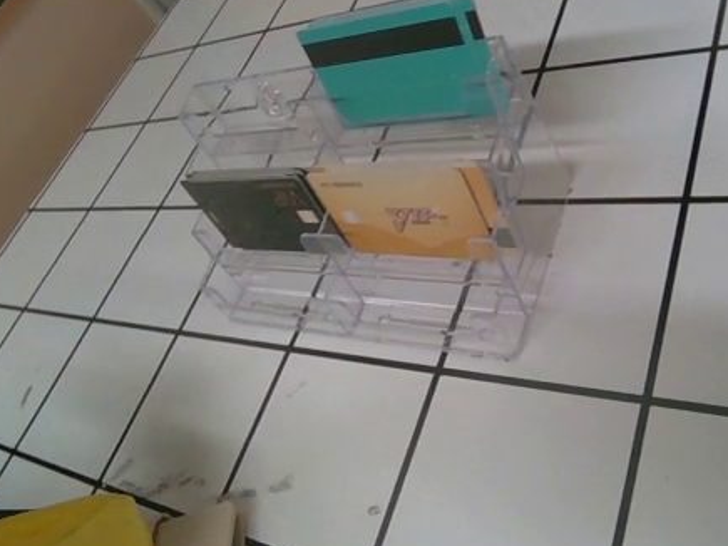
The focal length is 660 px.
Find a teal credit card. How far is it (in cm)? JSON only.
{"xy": [407, 61], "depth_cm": 28.7}
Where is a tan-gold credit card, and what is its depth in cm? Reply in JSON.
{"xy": [394, 208], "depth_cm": 30.7}
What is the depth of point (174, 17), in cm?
72.2
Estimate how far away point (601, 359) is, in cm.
28.3
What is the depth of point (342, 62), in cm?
30.4
